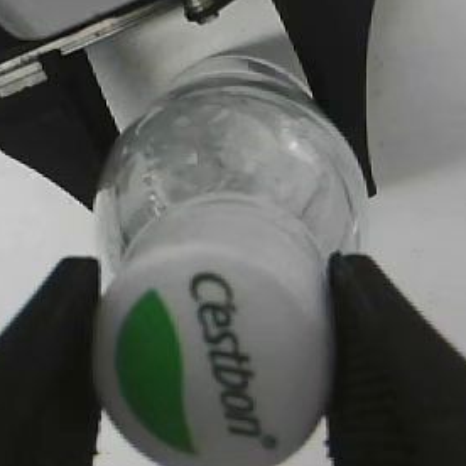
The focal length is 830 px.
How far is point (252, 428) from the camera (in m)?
0.098
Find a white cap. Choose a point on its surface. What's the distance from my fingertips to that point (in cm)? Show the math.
Where the fingertips would meet: at (217, 323), depth ≈ 12.1 cm
White cap: at (215, 328), depth ≈ 9.7 cm
Forward = object depth - fingertip depth = 9.7 - 12.1 = -2.4 cm
Right of the fingertips ≈ 0.0 cm
Down from the fingertips ≈ -0.5 cm
Total distance = √(forward² + right² + down²) = √((-2.4)² + 0.0² + (-0.5)²) = 2.5 cm
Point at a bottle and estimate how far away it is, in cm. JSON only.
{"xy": [174, 340], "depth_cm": 9.8}
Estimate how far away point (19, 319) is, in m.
0.099
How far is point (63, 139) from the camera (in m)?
0.211
